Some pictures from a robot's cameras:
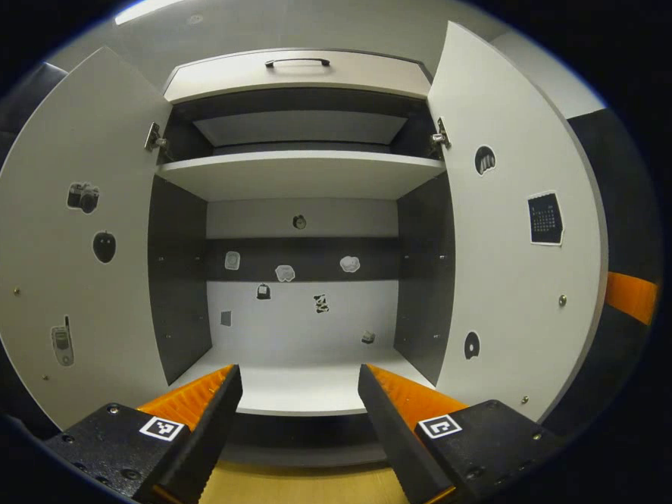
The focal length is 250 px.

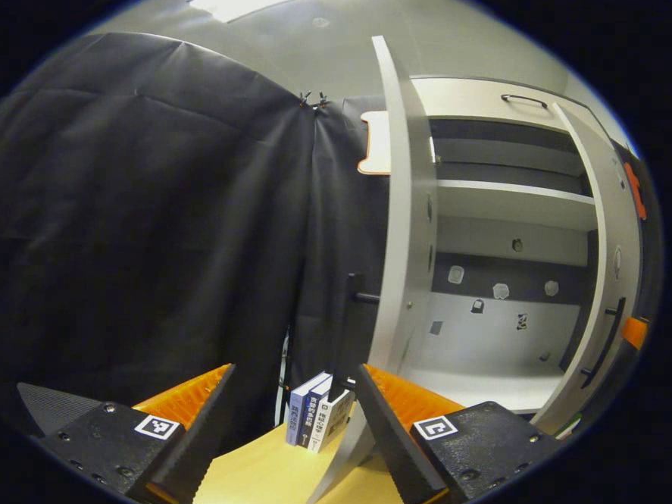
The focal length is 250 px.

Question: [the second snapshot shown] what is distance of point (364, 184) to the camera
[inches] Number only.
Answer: 31.7

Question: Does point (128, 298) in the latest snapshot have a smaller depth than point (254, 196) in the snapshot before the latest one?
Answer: yes

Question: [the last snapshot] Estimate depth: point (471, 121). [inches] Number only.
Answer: 14.7

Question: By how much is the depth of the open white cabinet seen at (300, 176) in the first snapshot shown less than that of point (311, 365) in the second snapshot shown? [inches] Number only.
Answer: 14.4

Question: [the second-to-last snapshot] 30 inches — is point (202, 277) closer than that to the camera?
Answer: yes

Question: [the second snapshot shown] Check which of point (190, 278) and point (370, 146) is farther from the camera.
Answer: point (370, 146)

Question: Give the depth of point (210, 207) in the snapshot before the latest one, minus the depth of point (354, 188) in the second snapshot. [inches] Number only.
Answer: -11.0

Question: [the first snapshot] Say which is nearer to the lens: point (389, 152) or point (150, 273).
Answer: point (150, 273)

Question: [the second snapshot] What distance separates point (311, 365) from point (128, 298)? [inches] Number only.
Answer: 26.0

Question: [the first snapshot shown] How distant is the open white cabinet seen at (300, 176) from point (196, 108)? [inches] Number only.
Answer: 10.7

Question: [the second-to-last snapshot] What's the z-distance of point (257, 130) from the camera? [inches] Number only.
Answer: 19.7

